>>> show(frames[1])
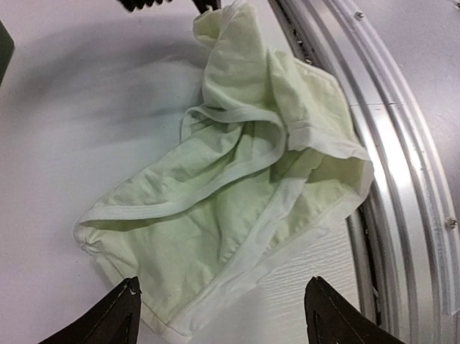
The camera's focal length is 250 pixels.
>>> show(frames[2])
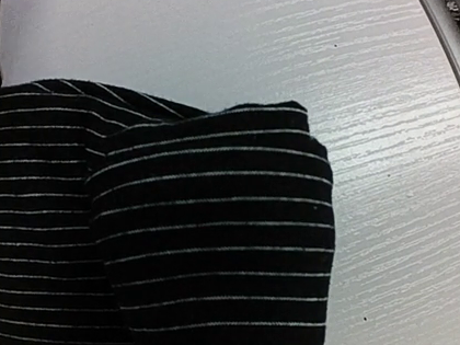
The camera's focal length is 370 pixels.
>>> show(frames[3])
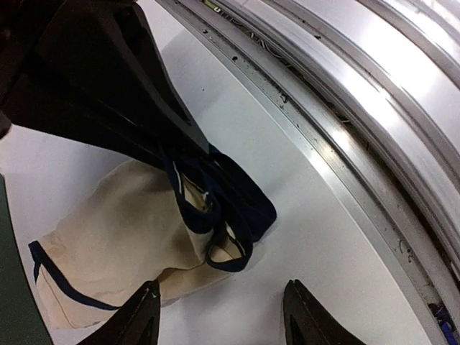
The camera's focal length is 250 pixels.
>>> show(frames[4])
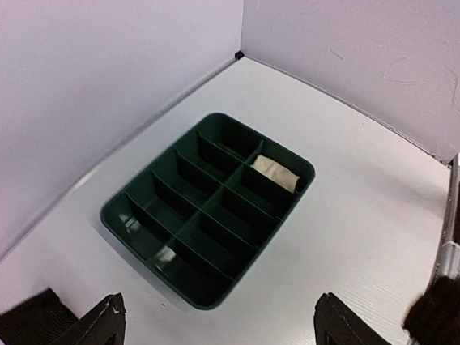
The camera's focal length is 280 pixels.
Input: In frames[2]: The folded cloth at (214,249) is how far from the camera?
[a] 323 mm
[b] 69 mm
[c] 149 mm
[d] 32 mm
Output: b
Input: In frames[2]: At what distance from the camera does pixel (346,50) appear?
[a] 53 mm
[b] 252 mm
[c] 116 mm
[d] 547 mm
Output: c
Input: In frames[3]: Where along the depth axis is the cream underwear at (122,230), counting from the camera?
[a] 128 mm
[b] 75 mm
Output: a
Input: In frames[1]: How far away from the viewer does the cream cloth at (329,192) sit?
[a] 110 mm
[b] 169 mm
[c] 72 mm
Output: b
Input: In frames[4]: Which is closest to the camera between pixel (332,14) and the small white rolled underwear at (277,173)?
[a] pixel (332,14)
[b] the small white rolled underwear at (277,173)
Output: b
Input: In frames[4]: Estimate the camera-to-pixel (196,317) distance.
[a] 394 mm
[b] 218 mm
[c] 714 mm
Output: a
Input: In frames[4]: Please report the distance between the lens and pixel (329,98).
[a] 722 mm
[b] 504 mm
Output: a
